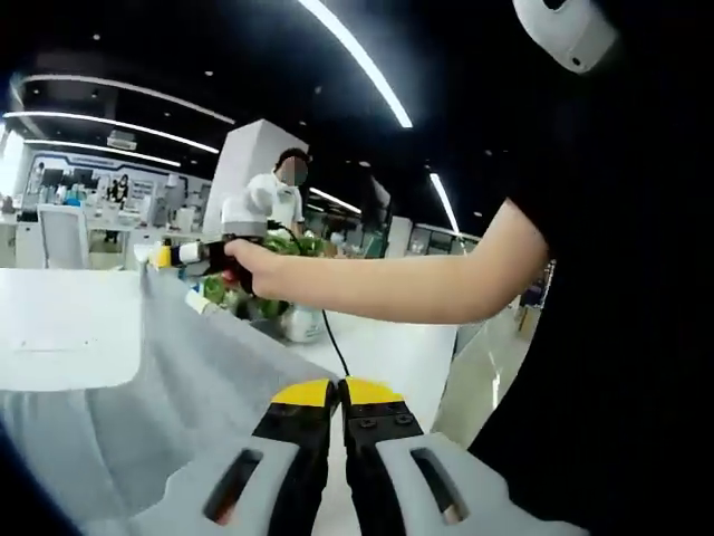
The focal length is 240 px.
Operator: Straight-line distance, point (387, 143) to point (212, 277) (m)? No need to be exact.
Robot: ~3.50 m.
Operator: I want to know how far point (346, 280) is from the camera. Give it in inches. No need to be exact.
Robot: ~10 in.
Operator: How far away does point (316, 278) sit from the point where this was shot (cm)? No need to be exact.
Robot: ~25 cm.
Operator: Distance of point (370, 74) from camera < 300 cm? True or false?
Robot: True.
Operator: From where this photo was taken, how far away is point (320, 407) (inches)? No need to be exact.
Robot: ~3 in.
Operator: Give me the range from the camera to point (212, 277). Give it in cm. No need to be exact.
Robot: ~66 cm.
